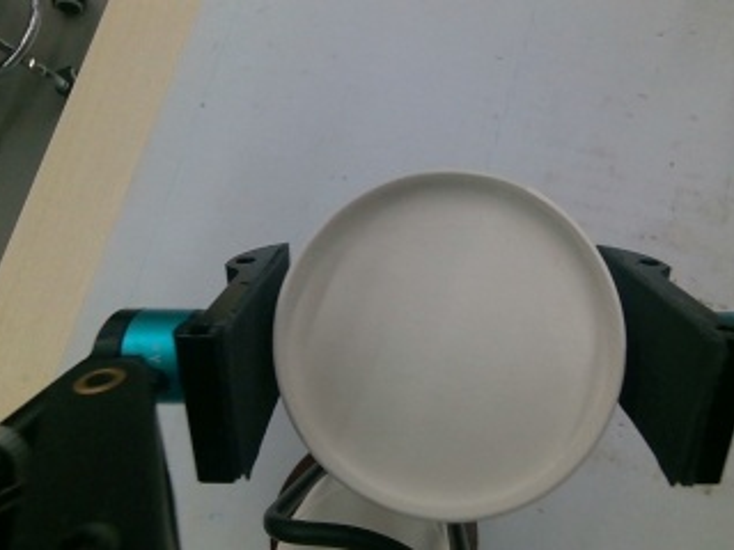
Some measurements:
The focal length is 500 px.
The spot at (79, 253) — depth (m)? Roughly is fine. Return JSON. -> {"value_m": 0.32}
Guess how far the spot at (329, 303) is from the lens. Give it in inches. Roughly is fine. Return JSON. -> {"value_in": 3}
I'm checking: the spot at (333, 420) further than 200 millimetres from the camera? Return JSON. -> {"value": false}
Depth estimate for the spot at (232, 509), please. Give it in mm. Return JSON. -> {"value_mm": 277}
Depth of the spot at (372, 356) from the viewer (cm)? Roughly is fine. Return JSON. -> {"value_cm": 8}
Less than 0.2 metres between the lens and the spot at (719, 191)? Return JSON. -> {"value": false}
